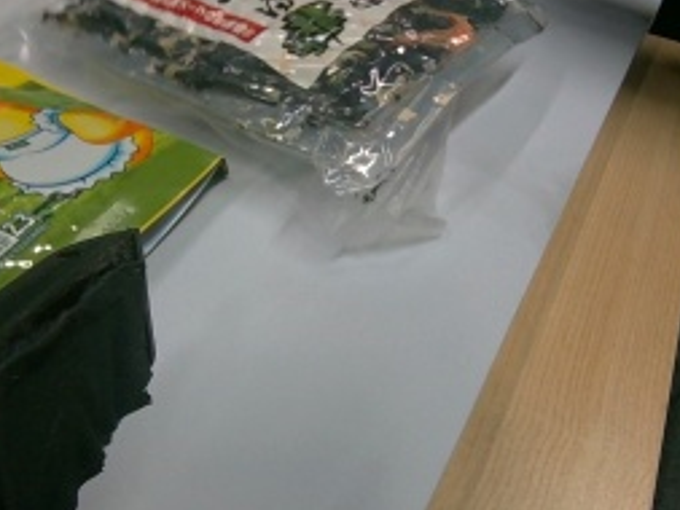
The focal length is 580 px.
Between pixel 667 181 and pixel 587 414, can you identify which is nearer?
pixel 587 414

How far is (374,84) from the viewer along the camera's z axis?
0.795 feet

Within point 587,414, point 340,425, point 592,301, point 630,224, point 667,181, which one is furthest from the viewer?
point 667,181

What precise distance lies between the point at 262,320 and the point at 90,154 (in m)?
0.083

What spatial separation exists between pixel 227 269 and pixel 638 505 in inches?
5.66

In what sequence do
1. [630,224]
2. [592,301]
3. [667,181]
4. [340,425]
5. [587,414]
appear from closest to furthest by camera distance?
[340,425] → [587,414] → [592,301] → [630,224] → [667,181]

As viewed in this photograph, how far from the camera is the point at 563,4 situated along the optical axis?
0.392 meters

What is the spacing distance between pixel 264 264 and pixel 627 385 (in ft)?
0.429

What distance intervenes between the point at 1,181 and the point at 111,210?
3.5 centimetres

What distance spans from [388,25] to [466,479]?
203 millimetres

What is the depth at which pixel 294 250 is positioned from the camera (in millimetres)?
203

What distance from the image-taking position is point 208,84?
23.9cm

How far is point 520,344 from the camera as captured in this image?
0.206 m

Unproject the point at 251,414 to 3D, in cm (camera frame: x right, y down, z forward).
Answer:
(-2.3, 4.3, 15.8)

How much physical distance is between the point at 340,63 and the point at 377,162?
0.057 meters

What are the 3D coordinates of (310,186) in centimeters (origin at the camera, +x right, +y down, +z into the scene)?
(-1.1, -2.7, 22.9)

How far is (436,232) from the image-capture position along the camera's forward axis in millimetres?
215

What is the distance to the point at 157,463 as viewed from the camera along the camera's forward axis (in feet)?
0.484

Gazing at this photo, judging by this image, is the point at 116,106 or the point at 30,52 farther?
the point at 30,52

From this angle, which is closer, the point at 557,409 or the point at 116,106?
the point at 557,409

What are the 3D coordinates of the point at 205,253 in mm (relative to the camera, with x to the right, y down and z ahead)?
(-45, -1, 199)

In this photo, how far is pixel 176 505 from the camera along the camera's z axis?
0.461 ft

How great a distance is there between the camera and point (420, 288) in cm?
19.5
